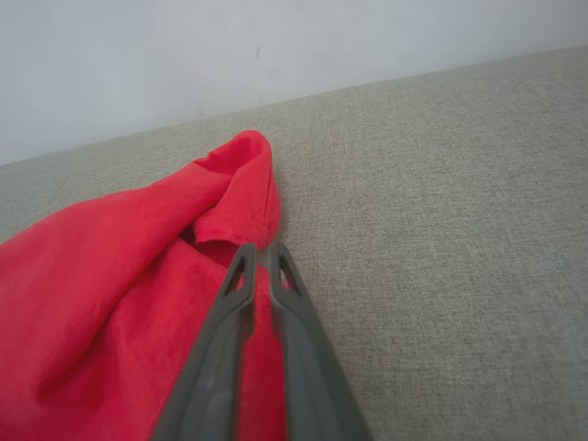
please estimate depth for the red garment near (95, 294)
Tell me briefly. I'd estimate 11.3 cm.
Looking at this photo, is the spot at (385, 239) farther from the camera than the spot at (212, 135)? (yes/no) No
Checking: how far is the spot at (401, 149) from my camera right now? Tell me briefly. 19.9 cm, roughly.
